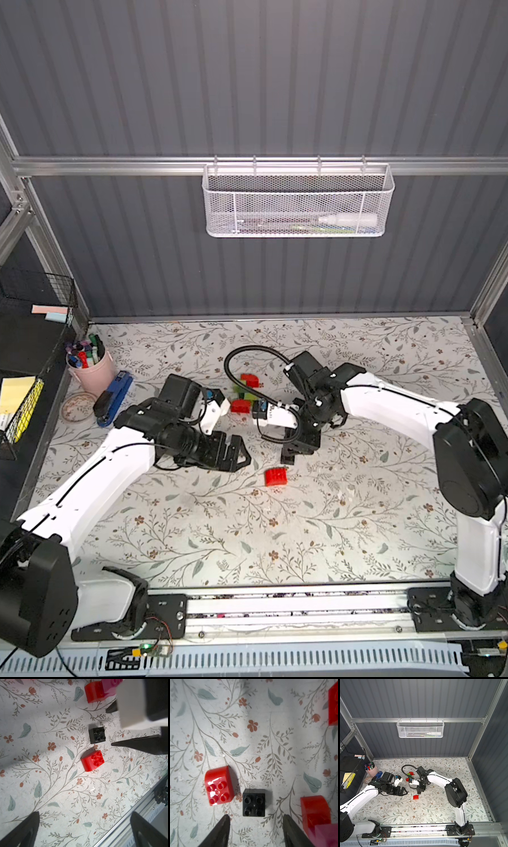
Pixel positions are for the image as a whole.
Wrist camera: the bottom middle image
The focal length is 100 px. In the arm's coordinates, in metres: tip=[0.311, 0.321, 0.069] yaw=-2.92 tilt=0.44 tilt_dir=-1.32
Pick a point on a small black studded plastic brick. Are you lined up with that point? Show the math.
Small black studded plastic brick: pixel (253, 802)
Going straight down, the gripper lands at: (258, 803)
Offset right in the image ≈ -0.006 m
Offset up in the image ≈ 0.000 m
Image right, in the arm's axes = (cos(yaw), sin(yaw)) = (cos(-2.92), sin(-2.92)) = (-0.976, -0.220)
Image up, in the arm's axes = (-sin(yaw), cos(yaw)) = (0.220, -0.976)
Move = offset right · image right + offset up · image up = -0.006 · (-0.976, -0.220) + 0.000 · (0.220, -0.976) = (0.006, 0.001) m
Goal = tip + move = (0.311, 0.321) + (0.006, 0.001) = (0.317, 0.322) m
Length of the move = √(0.006² + 0.001²) = 0.006 m
Lined up (within 0.02 m)? 0.006 < 0.02, so yes
